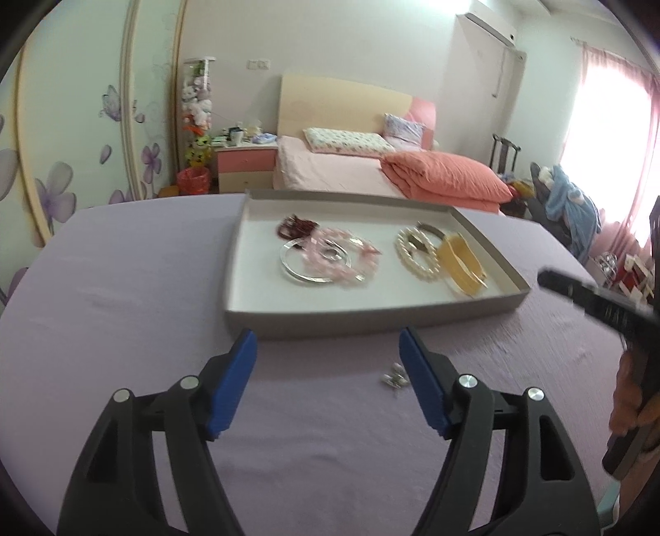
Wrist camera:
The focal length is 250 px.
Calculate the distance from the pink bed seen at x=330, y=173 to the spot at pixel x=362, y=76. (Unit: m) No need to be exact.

1.2 metres

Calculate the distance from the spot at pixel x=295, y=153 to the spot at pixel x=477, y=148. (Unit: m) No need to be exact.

2.3 metres

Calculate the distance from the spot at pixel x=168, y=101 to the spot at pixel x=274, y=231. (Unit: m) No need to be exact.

2.0 metres

